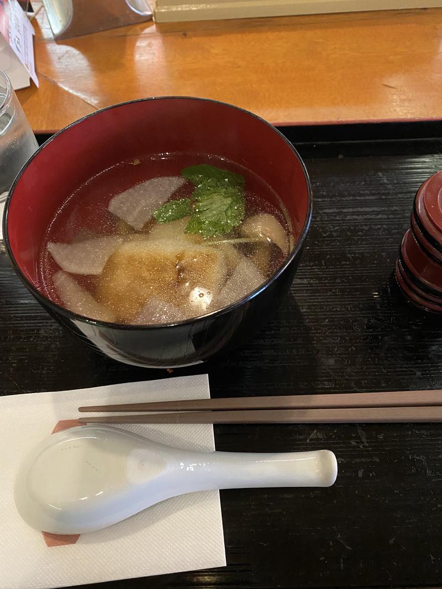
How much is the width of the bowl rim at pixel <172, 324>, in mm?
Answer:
approx. 116 millimetres
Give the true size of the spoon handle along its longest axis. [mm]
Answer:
approx. 59 millimetres
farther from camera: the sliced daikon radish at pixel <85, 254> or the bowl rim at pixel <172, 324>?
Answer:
the sliced daikon radish
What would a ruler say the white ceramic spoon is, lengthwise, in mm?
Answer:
approx. 129 millimetres
